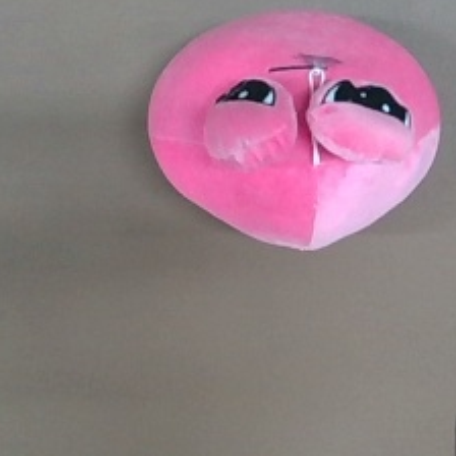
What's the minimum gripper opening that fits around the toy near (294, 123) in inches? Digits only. 6.7
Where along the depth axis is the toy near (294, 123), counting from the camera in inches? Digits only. 16.2
